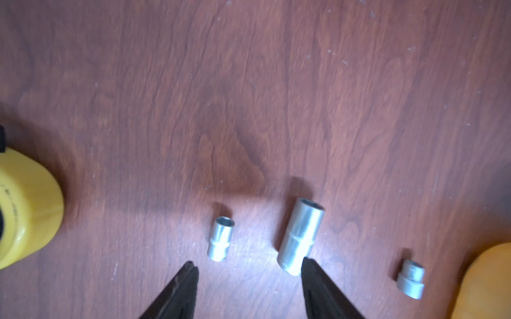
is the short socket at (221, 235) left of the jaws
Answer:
yes
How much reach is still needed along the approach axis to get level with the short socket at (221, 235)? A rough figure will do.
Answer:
2 cm along the approach axis.
